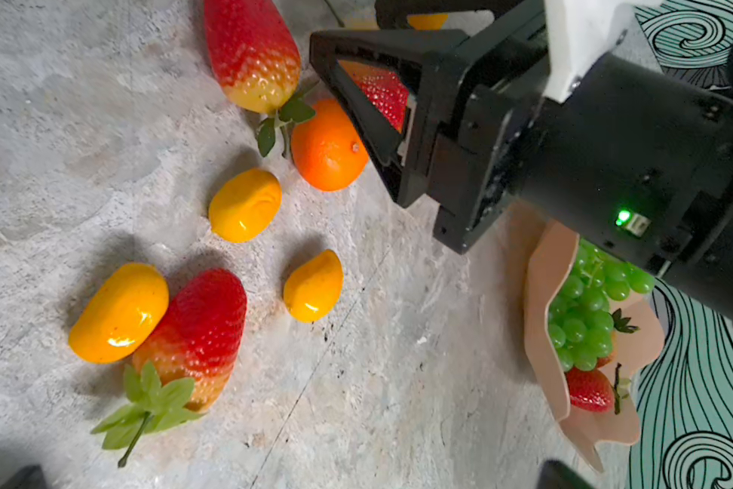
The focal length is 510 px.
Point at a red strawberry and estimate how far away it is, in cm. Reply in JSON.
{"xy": [246, 35], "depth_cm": 20.9}
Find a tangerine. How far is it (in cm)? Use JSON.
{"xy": [327, 148], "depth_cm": 24.3}
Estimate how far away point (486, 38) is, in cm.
17.3
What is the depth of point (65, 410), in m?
0.195
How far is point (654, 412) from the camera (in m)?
0.712
